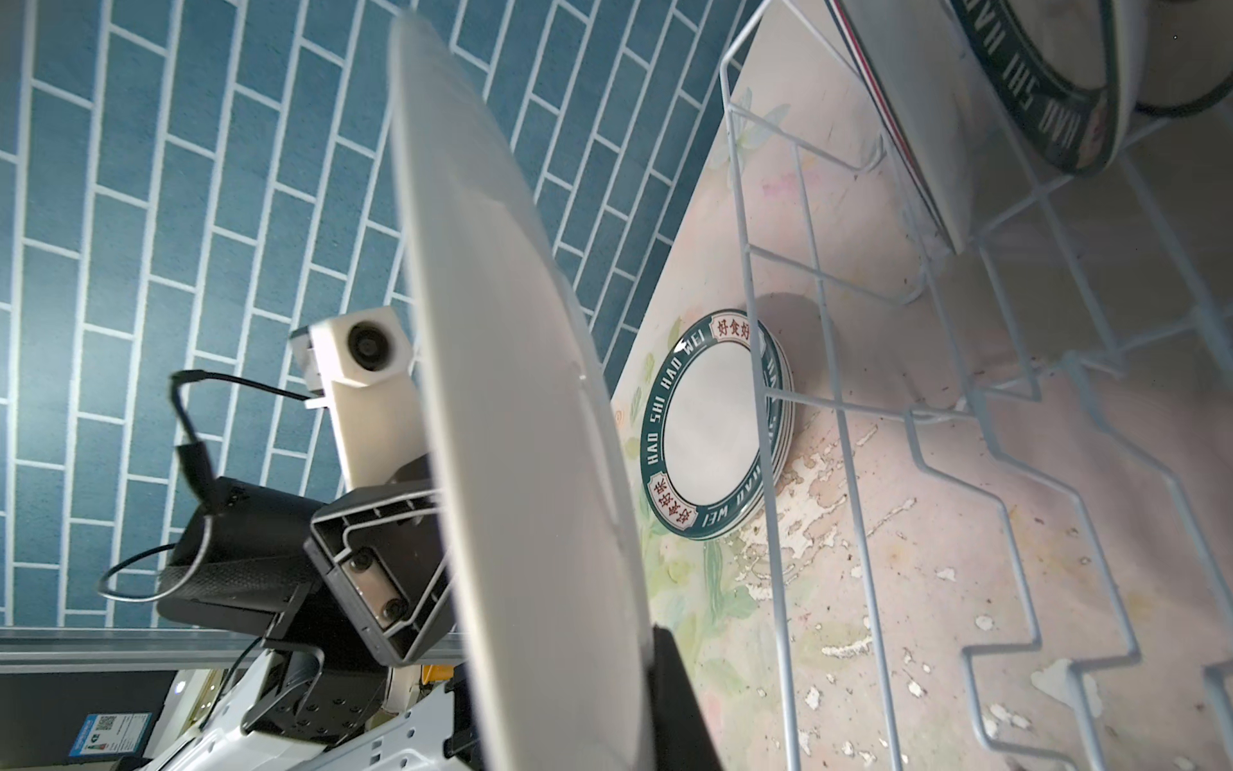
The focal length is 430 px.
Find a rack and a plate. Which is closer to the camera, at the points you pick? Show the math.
Rack: pixel (1016, 387), depth ≈ 21.6 cm
Plate: pixel (700, 464), depth ≈ 37.8 cm
Compare the depths: 21.6 < 37.8
Closer to the camera: rack
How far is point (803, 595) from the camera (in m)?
0.290
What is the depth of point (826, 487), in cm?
29.3
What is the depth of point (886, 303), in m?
0.282
